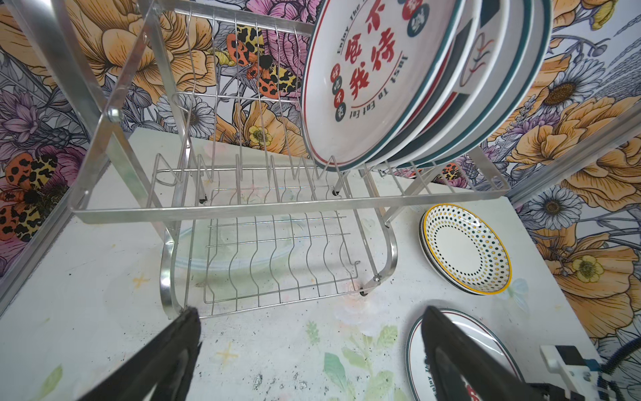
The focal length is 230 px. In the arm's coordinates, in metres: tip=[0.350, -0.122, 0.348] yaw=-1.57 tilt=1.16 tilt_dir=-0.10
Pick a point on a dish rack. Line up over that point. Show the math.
Dish rack: at (268, 251)
Spot straight below the gripper: (260, 371)
Offset right in the image: about -0.009 m, after correcting for the viewing angle (in raw pixels, the point is right of the landing spot)
Offset up in the image: about 0.183 m
Image right, in the arm's axes = (cos(yaw), sin(yaw)) = (cos(-1.57), sin(-1.57)) = (0.001, -1.000)
Image up, in the arm's axes = (-sin(yaw), cos(yaw)) = (1.000, 0.001)
Move = offset right * image right + offset up * image up = -0.009 * (0.001, -1.000) + 0.183 * (1.000, 0.001) = (0.183, 0.009) m
Target = tip + move = (0.350, -0.122) + (0.183, 0.009) = (0.533, -0.113) m
Distance to move = sqrt(0.183^2 + 0.009^2) = 0.183 m
Already lined up (within 0.02 m)? 0.183 >= 0.02, so no
